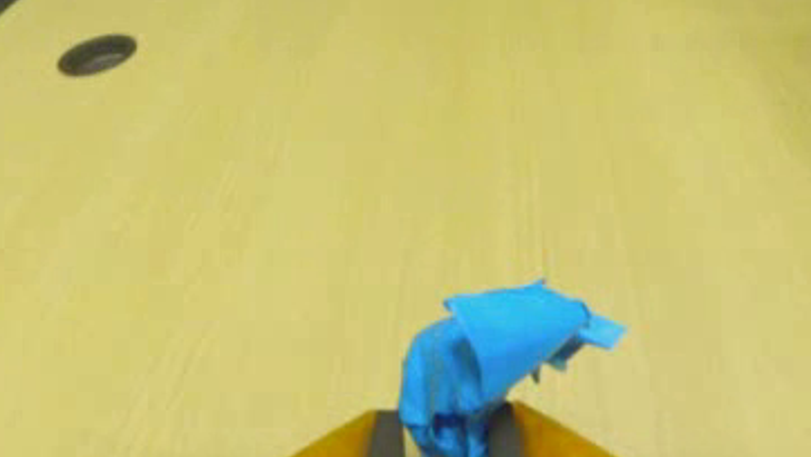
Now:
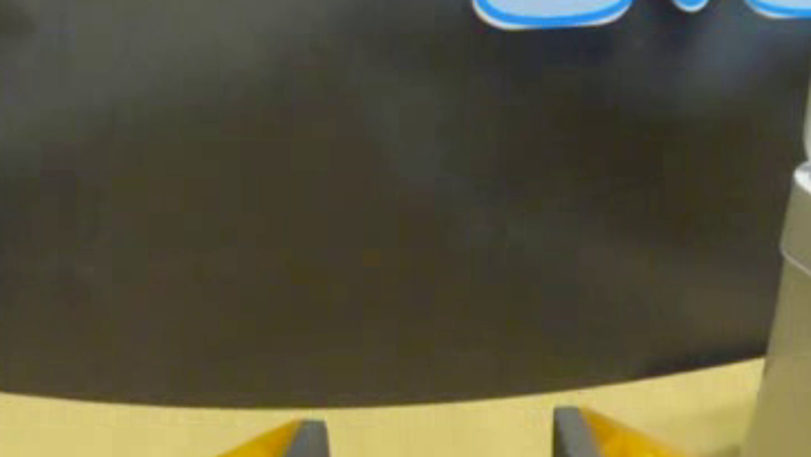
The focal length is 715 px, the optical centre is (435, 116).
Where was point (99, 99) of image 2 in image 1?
out of view
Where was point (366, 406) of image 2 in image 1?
out of view
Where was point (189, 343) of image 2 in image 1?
out of view
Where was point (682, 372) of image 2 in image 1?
out of view
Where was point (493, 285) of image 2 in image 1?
out of view
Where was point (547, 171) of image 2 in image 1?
out of view
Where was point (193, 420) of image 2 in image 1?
out of view
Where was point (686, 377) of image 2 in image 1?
out of view
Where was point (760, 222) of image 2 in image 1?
out of view
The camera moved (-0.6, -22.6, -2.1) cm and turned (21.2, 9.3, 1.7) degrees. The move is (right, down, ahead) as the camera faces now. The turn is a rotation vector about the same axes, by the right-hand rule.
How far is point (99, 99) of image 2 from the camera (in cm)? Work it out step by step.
Same point in image 1: out of view, so can't triangulate
Depth by eye ≈ 50.4 cm
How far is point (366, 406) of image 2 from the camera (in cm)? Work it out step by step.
Same point in image 1: out of view, so can't triangulate
Depth by eye ≈ 59.2 cm
